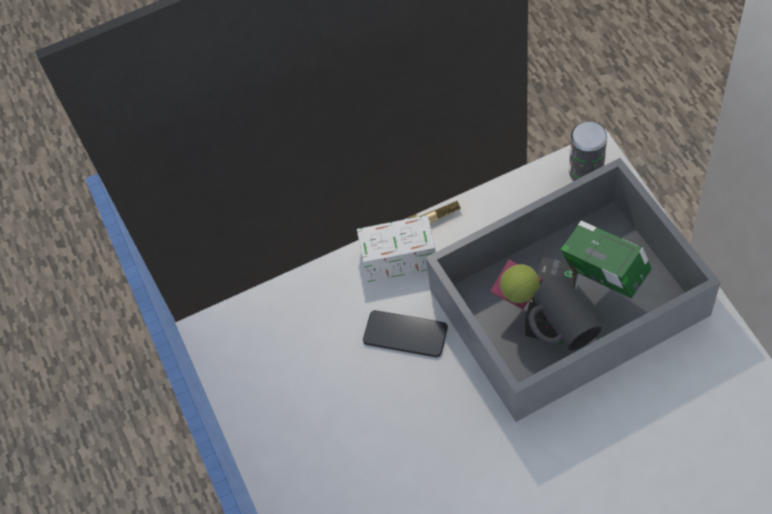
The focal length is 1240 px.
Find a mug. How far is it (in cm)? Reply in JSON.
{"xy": [564, 314], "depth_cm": 205.3}
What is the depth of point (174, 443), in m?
3.030
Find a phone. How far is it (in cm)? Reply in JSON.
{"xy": [405, 333], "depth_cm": 220.9}
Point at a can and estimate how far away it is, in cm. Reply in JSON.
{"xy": [587, 149], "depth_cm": 223.8}
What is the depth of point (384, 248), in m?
2.225
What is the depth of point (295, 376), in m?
2.196
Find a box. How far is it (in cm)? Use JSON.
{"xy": [396, 247], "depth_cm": 222.4}
